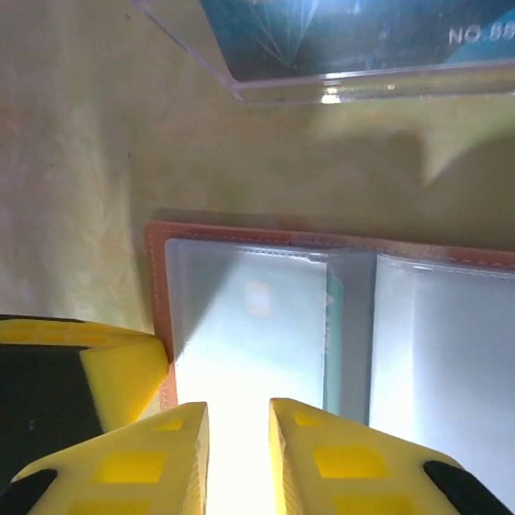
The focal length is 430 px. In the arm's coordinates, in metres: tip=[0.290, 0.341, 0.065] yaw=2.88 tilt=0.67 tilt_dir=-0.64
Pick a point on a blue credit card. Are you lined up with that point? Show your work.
Blue credit card: pixel (335, 31)
Where the gripper would land if lowered straight down: (320, 353)
Offset right in the picture ≈ 0.008 m
Offset up in the picture ≈ 0.083 m
Picture right, in the arm's axes = (cos(yaw), sin(yaw)) = (cos(2.88), sin(2.88)) = (-0.966, 0.259)
Picture up, in the arm's axes = (-sin(yaw), cos(yaw)) = (-0.259, -0.966)
Move = offset right × picture right + offset up × picture up = 0.008 × (-0.966, 0.259) + 0.083 × (-0.259, -0.966) = (-0.029, -0.078) m
New position = tip + move = (0.290, 0.341) + (-0.029, -0.078) = (0.261, 0.263) m
Distance to move = √((-0.029)² + (-0.078)²) = 0.083 m
Lined up (within 0.02 m)? 0.083 ≥ 0.02, so no
